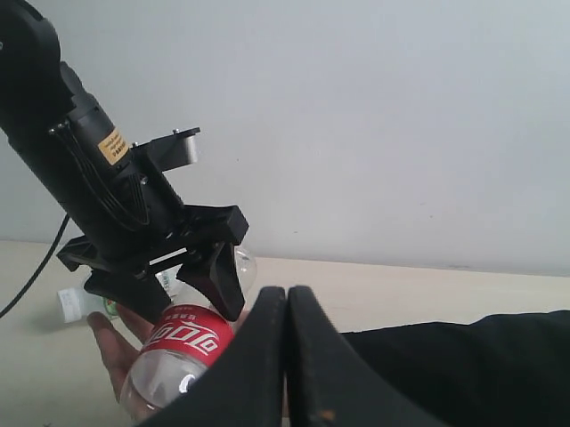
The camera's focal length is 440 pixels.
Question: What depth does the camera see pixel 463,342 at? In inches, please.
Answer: approximately 10.3 in

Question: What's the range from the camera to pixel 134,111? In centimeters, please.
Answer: approximately 69.0 cm

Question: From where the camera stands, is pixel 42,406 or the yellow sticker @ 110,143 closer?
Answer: the yellow sticker @ 110,143

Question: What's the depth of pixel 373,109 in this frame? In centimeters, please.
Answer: approximately 63.0 cm

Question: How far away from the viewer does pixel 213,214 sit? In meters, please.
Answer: approximately 0.313 m

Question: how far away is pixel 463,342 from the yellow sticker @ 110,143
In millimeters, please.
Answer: approximately 245 mm

